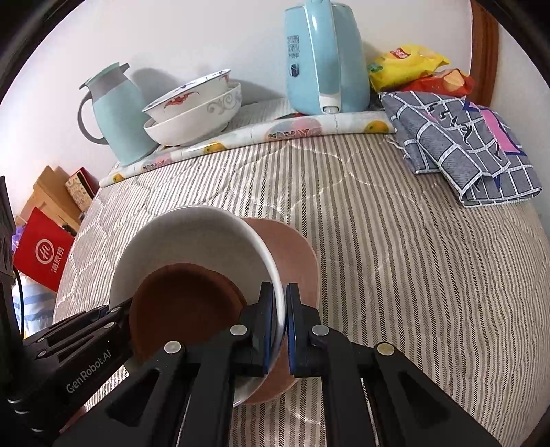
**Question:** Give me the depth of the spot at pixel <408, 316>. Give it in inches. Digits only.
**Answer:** 5.6

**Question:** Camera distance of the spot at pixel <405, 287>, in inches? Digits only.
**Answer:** 6.1

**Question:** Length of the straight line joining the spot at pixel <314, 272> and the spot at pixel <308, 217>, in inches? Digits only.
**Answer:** 3.3

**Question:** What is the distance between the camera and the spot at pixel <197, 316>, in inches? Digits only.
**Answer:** 4.7

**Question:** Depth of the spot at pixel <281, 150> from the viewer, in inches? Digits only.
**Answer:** 11.1

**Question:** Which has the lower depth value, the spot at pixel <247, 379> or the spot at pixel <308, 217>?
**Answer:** spot at pixel <247, 379>

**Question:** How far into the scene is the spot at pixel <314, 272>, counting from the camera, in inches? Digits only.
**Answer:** 5.5

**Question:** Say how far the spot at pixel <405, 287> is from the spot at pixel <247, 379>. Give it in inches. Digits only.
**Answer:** 5.8

